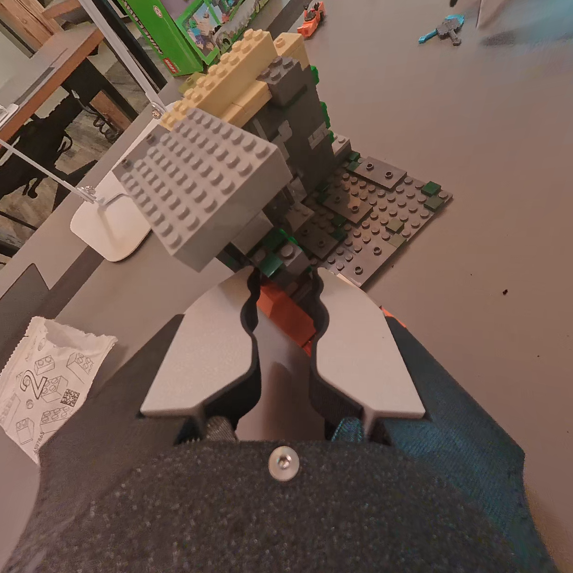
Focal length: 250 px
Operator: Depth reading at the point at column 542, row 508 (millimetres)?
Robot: From the lens, the point at column 542, row 508 is about 92 millimetres away.
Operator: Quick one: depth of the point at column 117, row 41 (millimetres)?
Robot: The picture puts the point at column 117, row 41 at a depth of 255 millimetres.
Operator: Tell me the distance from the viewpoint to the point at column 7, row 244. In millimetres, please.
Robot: Looking through the camera, the point at column 7, row 244 is about 1403 millimetres away.
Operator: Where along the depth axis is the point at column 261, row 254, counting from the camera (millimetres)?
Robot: Seen from the camera, the point at column 261, row 254 lies at a depth of 111 millimetres.
